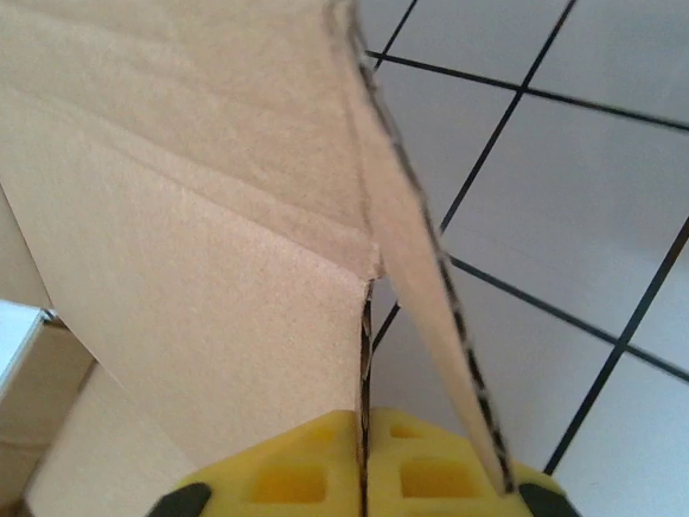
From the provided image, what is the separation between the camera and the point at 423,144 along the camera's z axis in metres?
0.272

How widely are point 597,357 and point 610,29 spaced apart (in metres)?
0.167

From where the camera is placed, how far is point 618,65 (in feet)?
0.749

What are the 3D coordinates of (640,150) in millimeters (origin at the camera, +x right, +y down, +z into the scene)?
(137, -50, 212)

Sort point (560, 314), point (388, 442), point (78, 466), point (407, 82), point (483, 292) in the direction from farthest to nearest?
point (78, 466) > point (407, 82) > point (483, 292) > point (560, 314) > point (388, 442)

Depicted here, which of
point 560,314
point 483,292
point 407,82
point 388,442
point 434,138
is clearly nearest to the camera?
point 388,442

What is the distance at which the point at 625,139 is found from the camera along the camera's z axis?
21.7 centimetres

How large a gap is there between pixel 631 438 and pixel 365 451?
16.3 cm

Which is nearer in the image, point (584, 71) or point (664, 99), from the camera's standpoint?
point (664, 99)

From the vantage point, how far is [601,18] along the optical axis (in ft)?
0.786

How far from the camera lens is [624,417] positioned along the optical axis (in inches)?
7.33

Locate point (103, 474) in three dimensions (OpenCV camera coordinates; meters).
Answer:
(-0.165, 0.148, 0.319)

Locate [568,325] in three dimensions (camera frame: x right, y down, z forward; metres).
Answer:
(0.100, 0.030, 0.206)

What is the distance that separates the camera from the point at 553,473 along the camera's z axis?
0.193 m

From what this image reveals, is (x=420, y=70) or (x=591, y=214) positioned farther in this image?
(x=420, y=70)

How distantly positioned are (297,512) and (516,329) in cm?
18.2

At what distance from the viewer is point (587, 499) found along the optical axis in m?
0.184

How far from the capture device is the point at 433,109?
27.6 cm

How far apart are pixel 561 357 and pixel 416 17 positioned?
22.9 centimetres

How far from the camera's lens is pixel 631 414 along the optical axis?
0.185m

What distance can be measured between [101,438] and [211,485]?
325 mm

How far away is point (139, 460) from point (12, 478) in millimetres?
135

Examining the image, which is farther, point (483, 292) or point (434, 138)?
point (434, 138)
